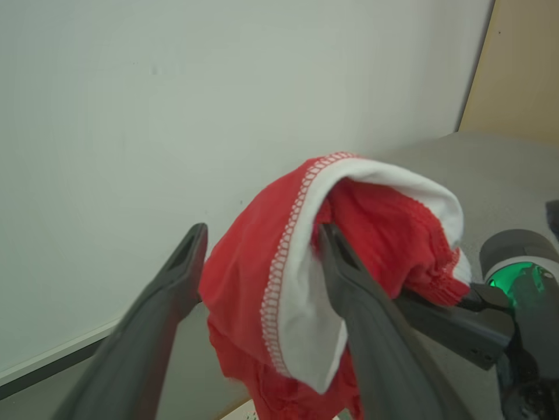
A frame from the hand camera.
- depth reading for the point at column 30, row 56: 38 cm
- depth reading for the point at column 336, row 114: 88 cm
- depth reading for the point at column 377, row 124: 105 cm
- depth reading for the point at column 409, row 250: 12 cm
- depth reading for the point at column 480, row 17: 114 cm
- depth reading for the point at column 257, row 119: 70 cm
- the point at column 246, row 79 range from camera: 64 cm
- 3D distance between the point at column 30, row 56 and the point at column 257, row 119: 44 cm
